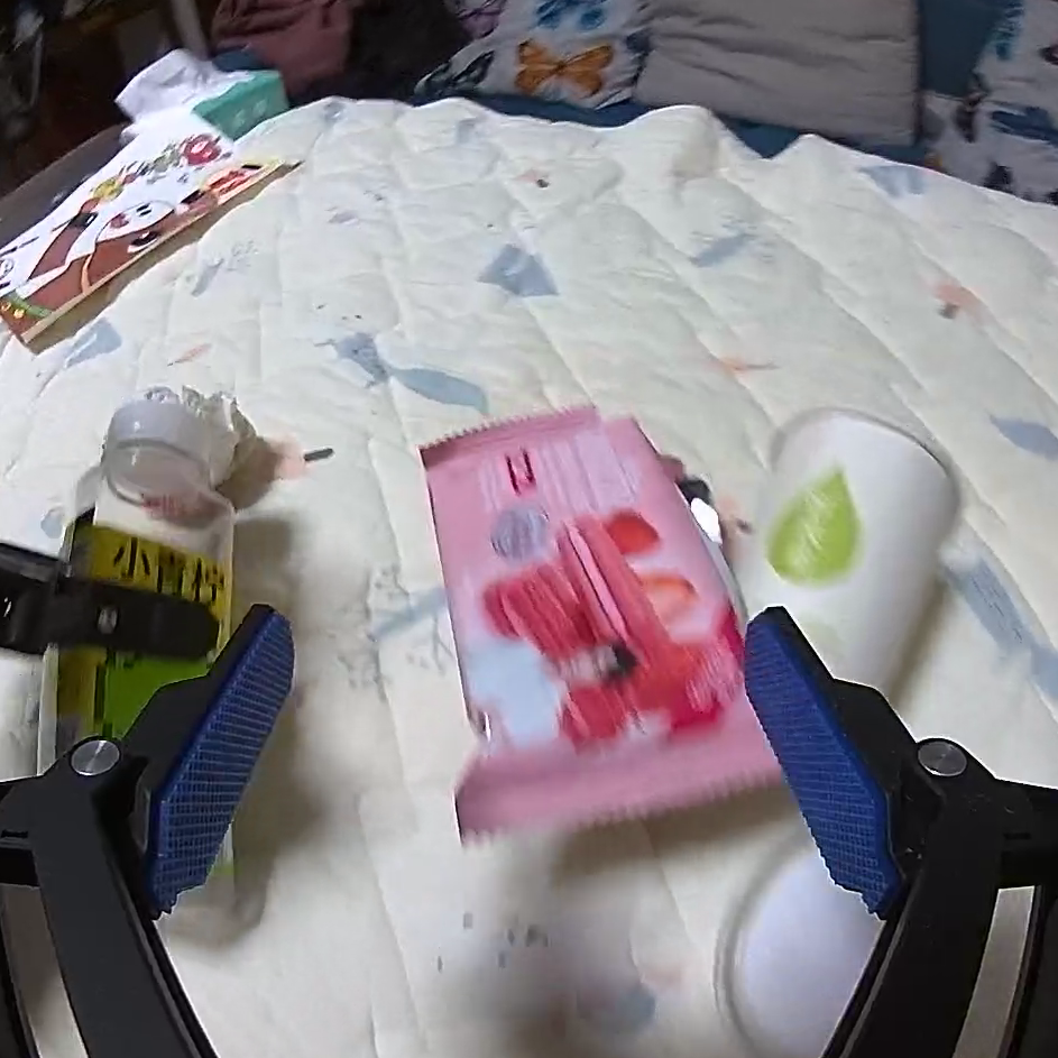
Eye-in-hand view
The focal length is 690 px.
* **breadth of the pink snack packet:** 7 centimeters.
